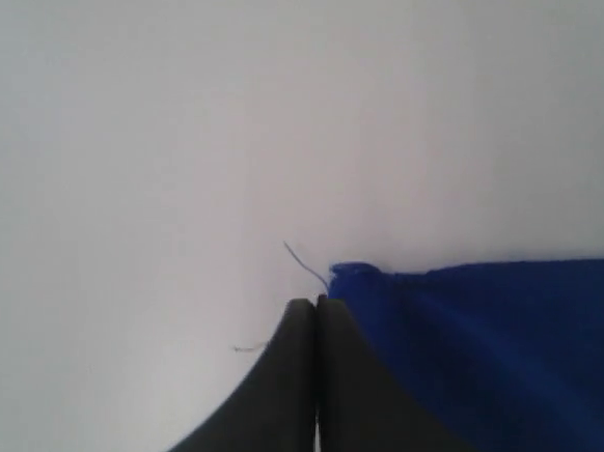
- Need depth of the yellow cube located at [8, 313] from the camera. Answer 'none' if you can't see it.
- none
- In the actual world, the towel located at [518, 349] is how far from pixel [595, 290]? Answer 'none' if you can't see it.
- Just about 36mm.
